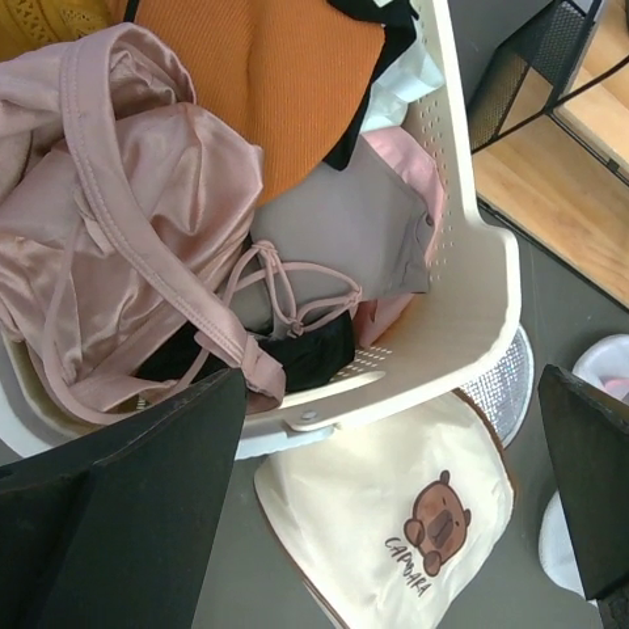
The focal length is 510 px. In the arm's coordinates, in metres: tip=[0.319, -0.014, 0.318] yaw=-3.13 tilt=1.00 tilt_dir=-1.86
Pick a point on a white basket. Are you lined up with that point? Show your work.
White basket: pixel (454, 333)
Spot straight below the gripper: (282, 366)
Error right in the picture ≈ 0.109 m
Error up in the picture ≈ 0.019 m
Picture right, in the arm's axes = (cos(yaw), sin(yaw)) = (cos(-3.13), sin(-3.13)) = (-1.000, -0.012)
Picture up, in the arm's axes = (-sin(yaw), cos(yaw)) = (0.012, -1.000)
Move = error right × picture right + error up × picture up = 0.109 × (-1.000, -0.012) + 0.019 × (0.012, -1.000) = (-0.109, -0.020) m
New position = tip + move = (0.319, -0.014) + (-0.109, -0.020) = (0.210, -0.034) m
Length of the move = √((-0.109)² + (-0.020)²) = 0.111 m
Lined up (within 0.02 m)? 0.111 ≥ 0.02, so no
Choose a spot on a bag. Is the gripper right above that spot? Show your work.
Bag: pixel (389, 511)
Spot straight below the gripper: (282, 366)
Error right in the picture ≈ 0.074 m
Error up in the picture ≈ -0.096 m
Picture right, in the arm's axes = (cos(yaw), sin(yaw)) = (cos(-3.13), sin(-3.13)) = (-1.000, -0.012)
Picture up, in the arm's axes = (-sin(yaw), cos(yaw)) = (0.012, -1.000)
Move = error right × picture right + error up × picture up = 0.074 × (-1.000, -0.012) + (-0.096) × (0.012, -1.000) = (-0.075, 0.095) m
New position = tip + move = (0.319, -0.014) + (-0.075, 0.095) = (0.244, 0.081) m
Length of the move = √((-0.075)² + 0.095²) = 0.121 m
Lined up (within 0.02 m)? 0.121 ≥ 0.02, so no
